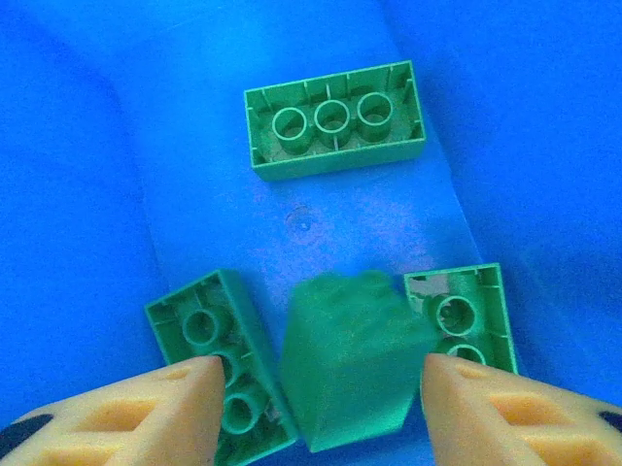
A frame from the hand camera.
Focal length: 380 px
Operator: In the picture from the camera on the wrist, what's the up/down difference between the small green plastic brick @ 355,118 and the gripper's direction line? No need to be exact.
Robot: 49 mm up.
Operator: Does the green lego @ 461,300 sit on the left-hand side of the gripper in this picture? Yes or no?
Robot: No.
Operator: Would moving the gripper 37 mm in its pointing direction leave it still before the small green plastic brick @ 355,118? Yes or no?
Robot: Yes.
Operator: How far is the green lego @ 461,300 from where the picture was taken? No need to be exact.
Robot: 128 mm.
Operator: How much left-right adjustment before the fingers are lined up with the small green plastic brick @ 355,118? No need to be exact.
Robot: 13 mm right.
